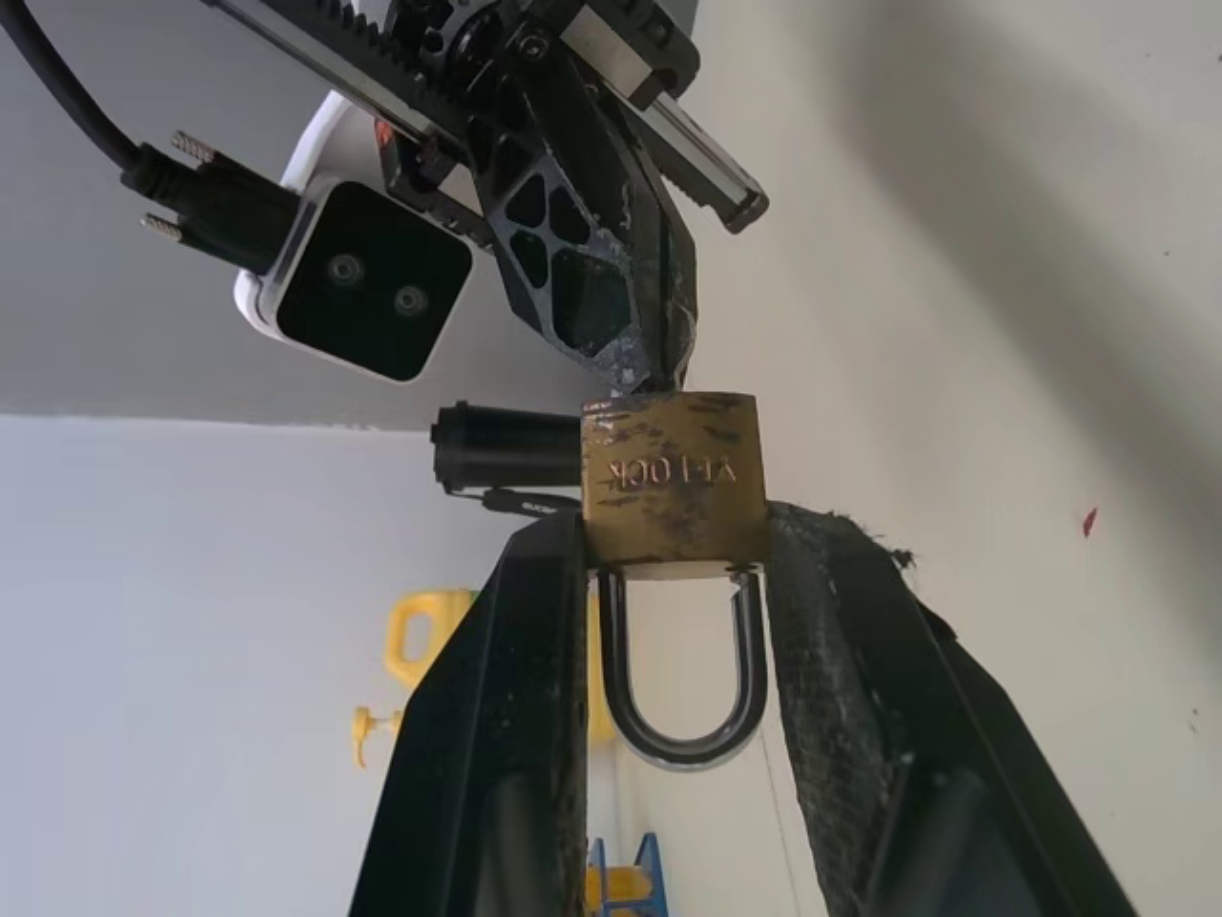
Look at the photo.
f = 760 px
is the padlock at (673, 463) thinner than 0.01 meters across
(yes/no)
no
What depth would a depth sensor at the camera report for the padlock at (673, 463)? Answer in a sentence.
The image puts the padlock at (673, 463) at a depth of 0.096 meters.
what length is the padlock at (673, 463)
Answer in a sentence.
Along its longest axis, the padlock at (673, 463) measures 0.051 meters.
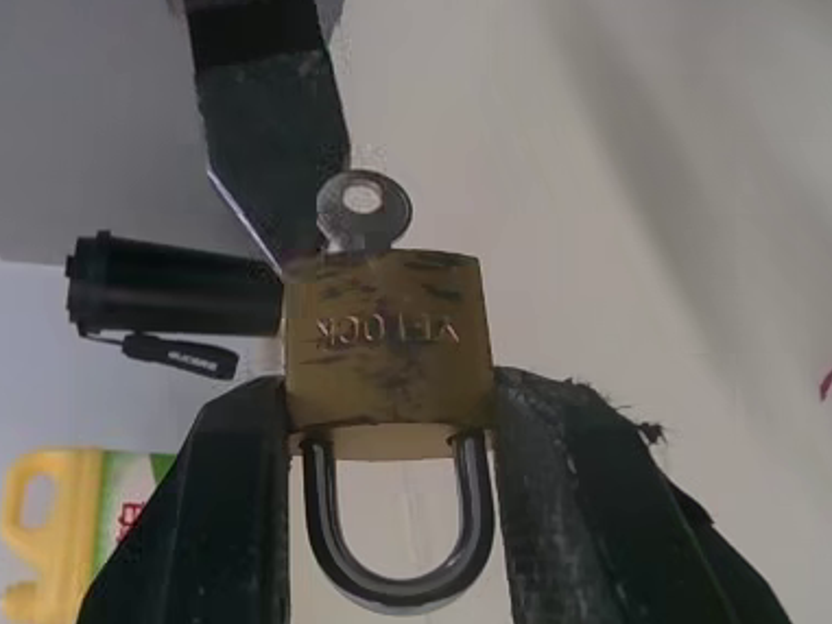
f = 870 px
What depth would a depth sensor at the camera report for the padlock at (387, 339)? Answer in a sentence.
The image puts the padlock at (387, 339) at a depth of 0.096 meters.
